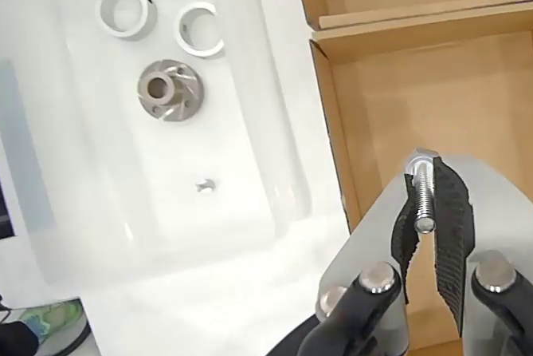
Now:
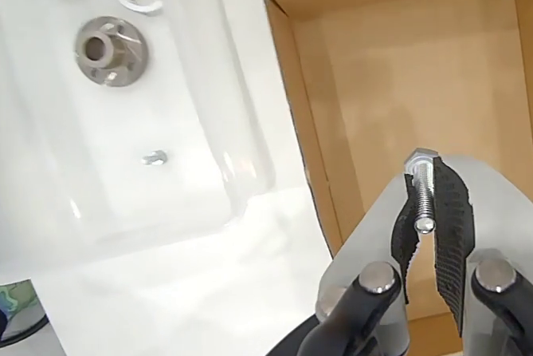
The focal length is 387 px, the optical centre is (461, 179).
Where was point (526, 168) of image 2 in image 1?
out of view
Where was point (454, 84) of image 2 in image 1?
[477, 118]
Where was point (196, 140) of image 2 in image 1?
[242, 170]
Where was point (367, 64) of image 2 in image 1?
[398, 101]
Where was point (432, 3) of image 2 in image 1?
[457, 46]
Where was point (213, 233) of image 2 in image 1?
[253, 257]
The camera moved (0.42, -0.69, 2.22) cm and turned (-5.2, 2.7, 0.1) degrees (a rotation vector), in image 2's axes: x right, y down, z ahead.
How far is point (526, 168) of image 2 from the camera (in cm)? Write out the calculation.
Match in image 1: out of view, so can't triangulate
Depth by eye ≈ 38.8 cm
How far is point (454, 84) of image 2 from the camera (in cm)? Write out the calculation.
Match in image 1: (477, 118)
Lens distortion: small
Corrected for the turn = (477, 118) rotated by (5.2, -2.7, -0.1) degrees = (459, 81)
Shift in x = 459 − 454 = 5 px, too small to triangulate
Depth by eye ≈ 36.1 cm
